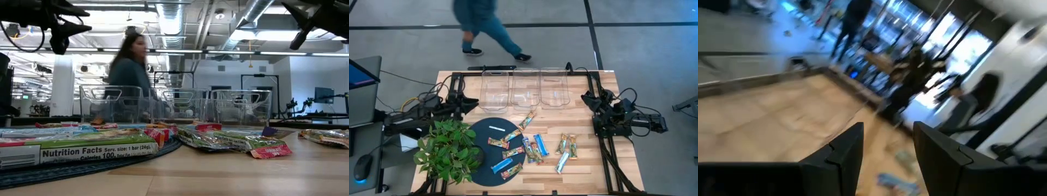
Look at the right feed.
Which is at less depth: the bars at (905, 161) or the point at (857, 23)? The bars at (905, 161)
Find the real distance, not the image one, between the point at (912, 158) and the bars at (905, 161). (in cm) Around 5 cm
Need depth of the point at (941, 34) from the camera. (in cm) Around 385 cm
